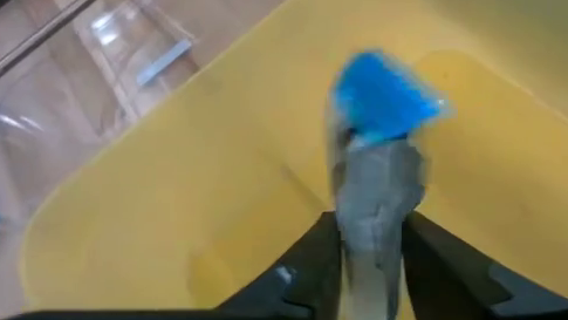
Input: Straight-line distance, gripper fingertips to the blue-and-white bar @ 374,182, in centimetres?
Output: 2.3 cm
